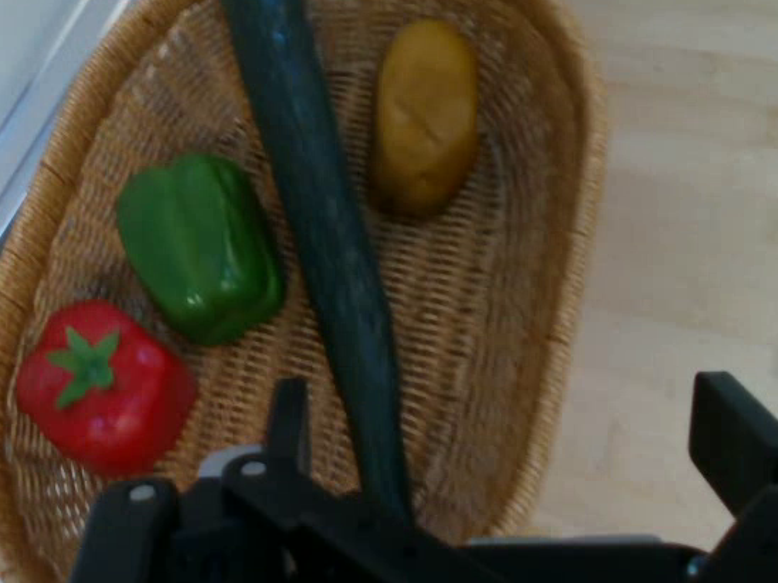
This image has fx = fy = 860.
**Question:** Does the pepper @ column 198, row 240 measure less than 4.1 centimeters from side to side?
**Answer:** No.

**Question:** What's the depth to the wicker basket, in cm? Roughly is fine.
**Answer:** About 41 centimeters from the camera.

